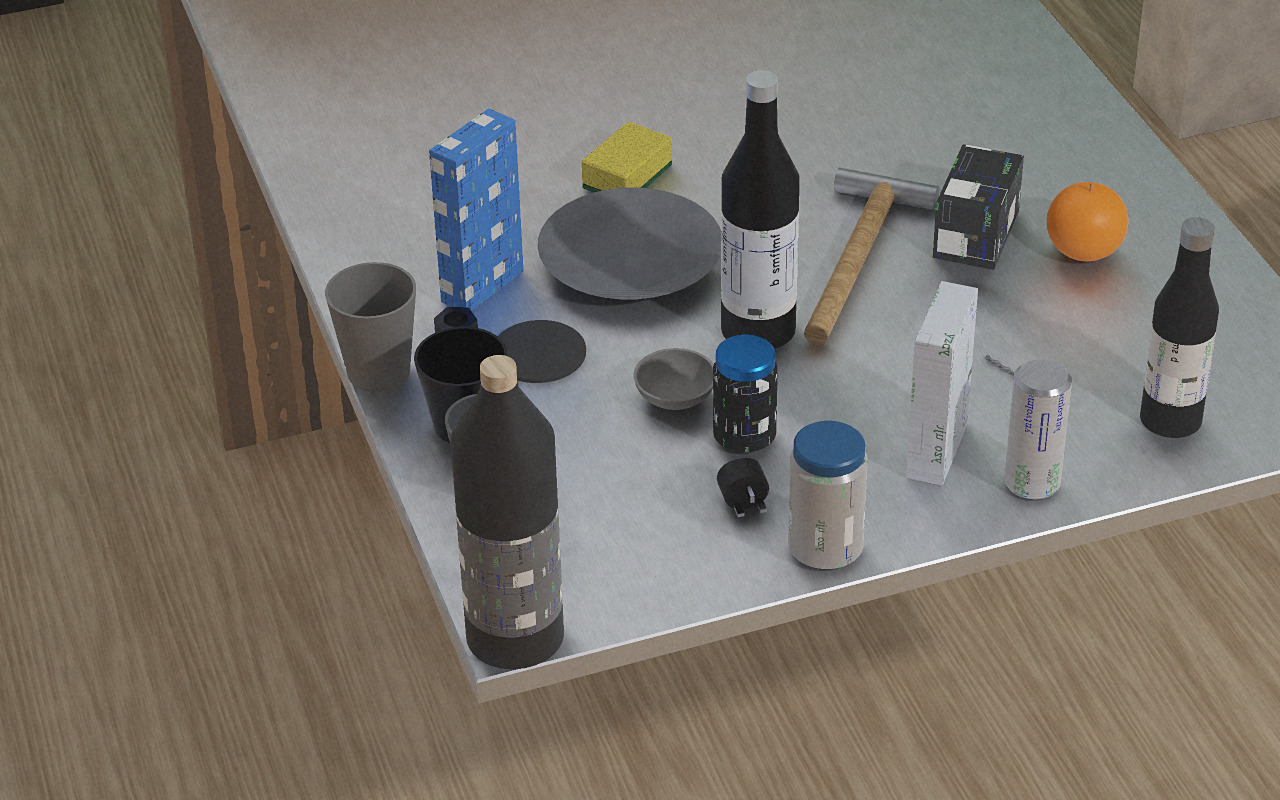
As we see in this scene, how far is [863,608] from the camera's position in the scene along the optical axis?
372.8 cm

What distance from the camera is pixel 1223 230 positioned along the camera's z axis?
9.596 feet

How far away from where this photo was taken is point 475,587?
2.400 m

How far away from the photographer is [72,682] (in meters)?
3.646

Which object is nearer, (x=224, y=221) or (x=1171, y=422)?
(x=1171, y=422)

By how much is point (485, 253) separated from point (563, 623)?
496 millimetres

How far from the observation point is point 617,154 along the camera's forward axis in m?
2.984

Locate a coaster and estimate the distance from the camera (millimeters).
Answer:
(544,350), 2783 millimeters

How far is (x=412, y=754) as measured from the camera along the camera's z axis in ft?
11.611

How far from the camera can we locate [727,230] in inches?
106.63

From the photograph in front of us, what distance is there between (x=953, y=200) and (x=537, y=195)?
456mm

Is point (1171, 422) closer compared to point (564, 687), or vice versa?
point (1171, 422)

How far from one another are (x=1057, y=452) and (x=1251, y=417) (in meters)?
0.242

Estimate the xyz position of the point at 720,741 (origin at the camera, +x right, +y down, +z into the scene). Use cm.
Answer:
(10.3, 43.7, 354.8)

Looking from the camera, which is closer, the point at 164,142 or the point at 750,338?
the point at 750,338

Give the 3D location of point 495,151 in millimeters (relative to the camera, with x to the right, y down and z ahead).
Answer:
(-144, -248, 2760)

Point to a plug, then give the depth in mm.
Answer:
(743, 485), 2582 mm

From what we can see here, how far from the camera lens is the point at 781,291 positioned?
2.742 meters

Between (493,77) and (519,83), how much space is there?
1.29 inches
